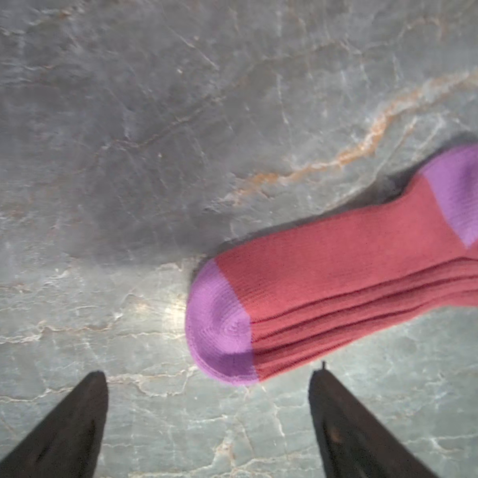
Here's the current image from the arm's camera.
What's the image-vertical offset of the twin sock from the gripper's line in the wrist camera? Report lengths in cm. Use signs: + is up.
+2.3
